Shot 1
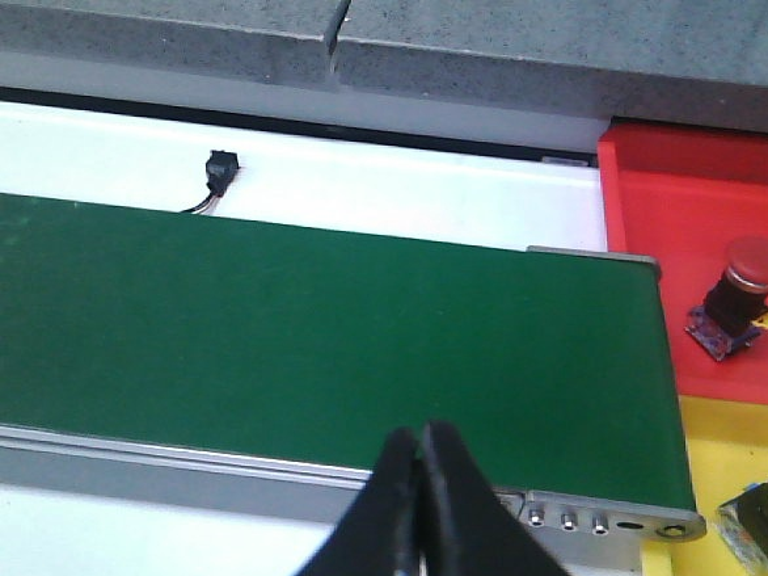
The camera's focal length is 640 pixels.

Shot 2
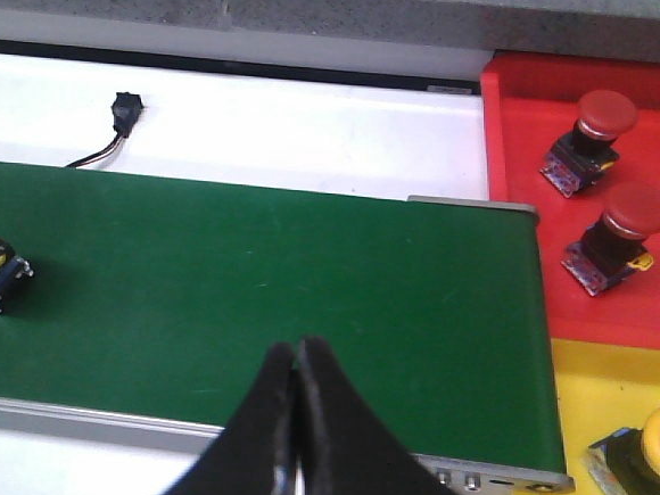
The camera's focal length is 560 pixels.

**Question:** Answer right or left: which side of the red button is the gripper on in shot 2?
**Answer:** Left

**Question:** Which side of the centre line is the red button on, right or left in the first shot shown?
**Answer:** Right

